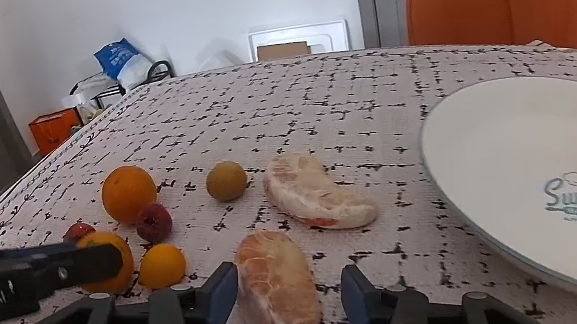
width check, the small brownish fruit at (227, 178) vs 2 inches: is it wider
No
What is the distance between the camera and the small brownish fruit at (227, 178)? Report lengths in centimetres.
24.4 centimetres
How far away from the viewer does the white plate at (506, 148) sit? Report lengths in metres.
0.218 metres
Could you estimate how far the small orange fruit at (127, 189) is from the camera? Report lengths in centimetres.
23.6 centimetres
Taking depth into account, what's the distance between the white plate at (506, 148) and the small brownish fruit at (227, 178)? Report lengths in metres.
0.187 metres
